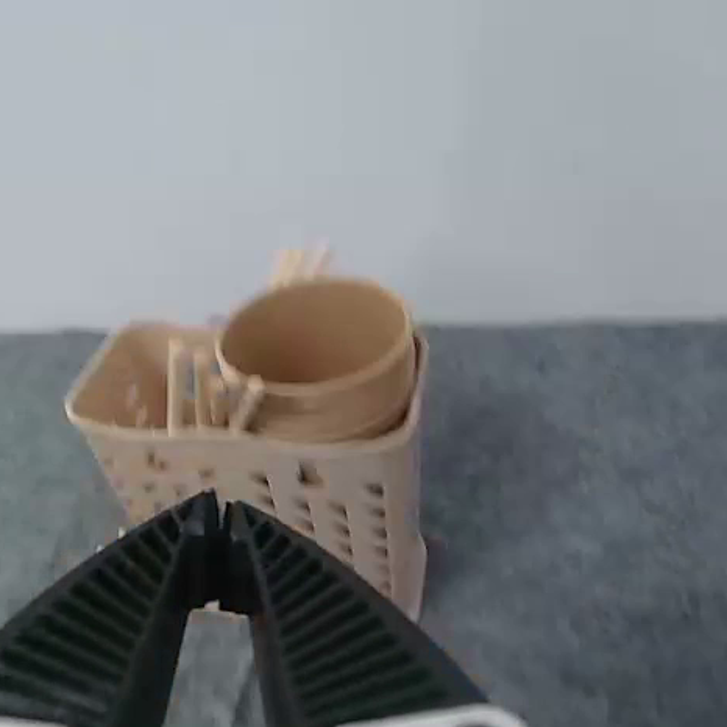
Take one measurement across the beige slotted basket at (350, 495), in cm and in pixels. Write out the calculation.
Real span ≈ 14.3 cm
Edges: (99, 462), (419, 475)
Span in the image = √((419 - 99)² + (475 - 462)²) = 320 px
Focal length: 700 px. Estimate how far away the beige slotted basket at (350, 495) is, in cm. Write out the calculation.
Depth = focal length × real span / span in the image = 700 × 14.3 / 320 = 31.3 cm
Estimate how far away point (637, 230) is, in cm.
46.8
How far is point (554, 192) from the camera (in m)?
0.463
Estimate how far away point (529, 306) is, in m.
0.527
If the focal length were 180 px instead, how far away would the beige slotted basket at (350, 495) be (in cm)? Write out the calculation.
Depth = focal length × real span / span in the image = 180 × 14.3 / 320 = 8.0 cm
